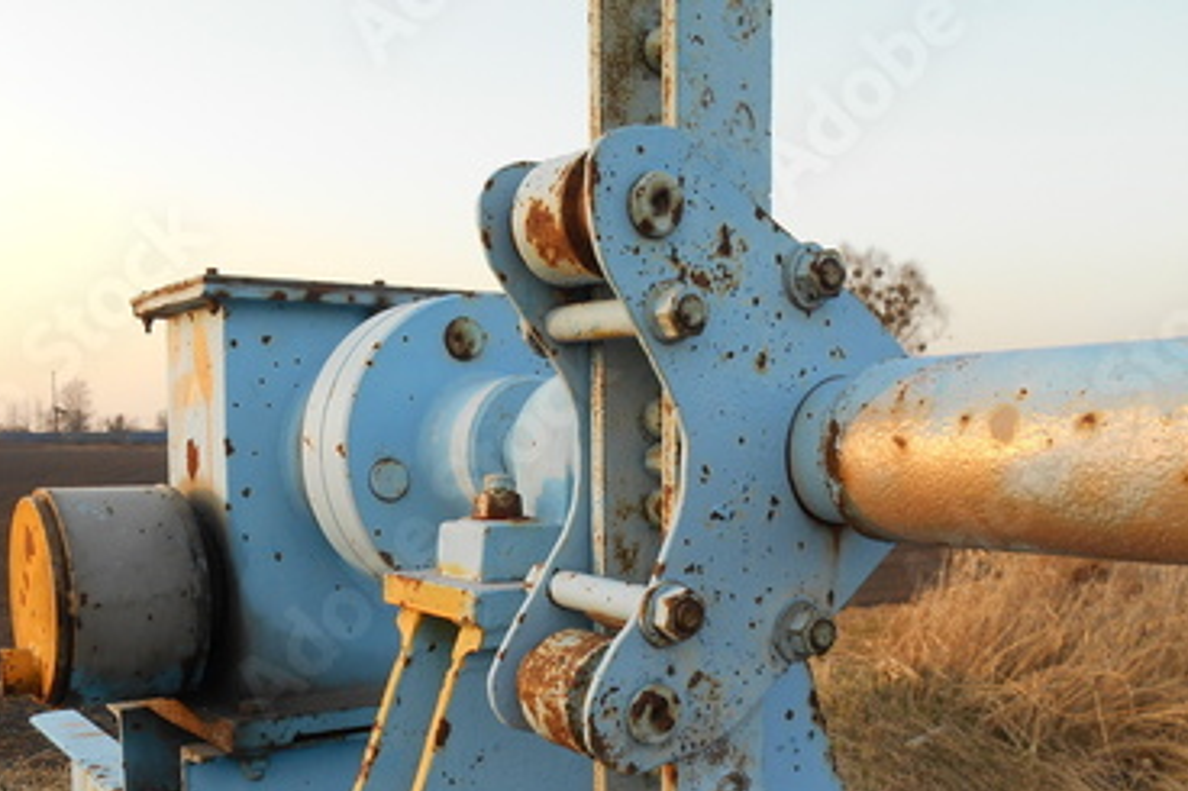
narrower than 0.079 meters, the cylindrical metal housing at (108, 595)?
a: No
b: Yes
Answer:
a
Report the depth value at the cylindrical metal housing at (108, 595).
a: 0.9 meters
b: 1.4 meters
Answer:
b
